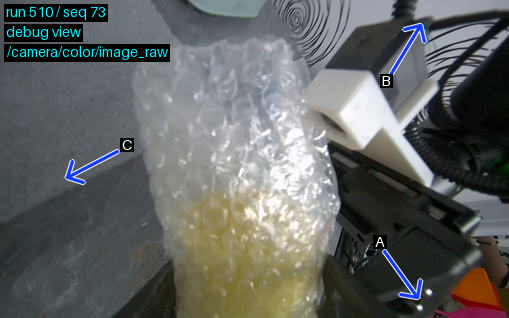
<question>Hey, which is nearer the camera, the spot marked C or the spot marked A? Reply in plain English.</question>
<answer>The spot marked A, by the look of it.</answer>
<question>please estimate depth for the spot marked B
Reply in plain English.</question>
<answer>I'd estimate 82 millimetres.</answer>
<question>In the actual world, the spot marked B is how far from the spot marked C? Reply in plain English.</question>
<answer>That's roughly 273 millimetres.</answer>
